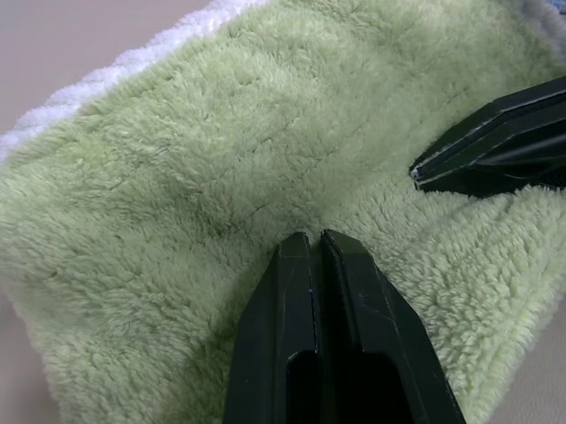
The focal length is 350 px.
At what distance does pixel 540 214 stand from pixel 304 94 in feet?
0.240

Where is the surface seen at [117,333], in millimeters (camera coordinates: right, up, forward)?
(-38, -27, 79)

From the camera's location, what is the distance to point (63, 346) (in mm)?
77

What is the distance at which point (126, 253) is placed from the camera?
0.083m

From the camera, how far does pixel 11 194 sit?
82 mm

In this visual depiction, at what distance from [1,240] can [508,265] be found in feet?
0.388

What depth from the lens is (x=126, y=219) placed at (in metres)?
0.086

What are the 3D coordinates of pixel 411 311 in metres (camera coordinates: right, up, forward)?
(0.024, -0.019, 0.066)

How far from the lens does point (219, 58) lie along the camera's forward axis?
0.097 metres

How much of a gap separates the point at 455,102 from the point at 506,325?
0.073 meters

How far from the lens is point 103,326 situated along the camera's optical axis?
79mm

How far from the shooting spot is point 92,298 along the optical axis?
0.261 feet

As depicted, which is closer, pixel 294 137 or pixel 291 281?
pixel 291 281

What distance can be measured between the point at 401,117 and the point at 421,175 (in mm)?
20

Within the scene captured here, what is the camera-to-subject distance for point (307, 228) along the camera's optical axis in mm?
98

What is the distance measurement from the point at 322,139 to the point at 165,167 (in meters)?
0.043

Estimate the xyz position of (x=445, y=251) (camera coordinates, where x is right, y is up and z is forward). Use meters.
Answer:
(0.042, -0.010, 0.090)

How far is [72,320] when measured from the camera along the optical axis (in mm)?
79

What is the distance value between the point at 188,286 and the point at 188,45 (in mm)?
66

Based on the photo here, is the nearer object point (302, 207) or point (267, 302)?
point (267, 302)

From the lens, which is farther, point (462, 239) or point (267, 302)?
point (462, 239)
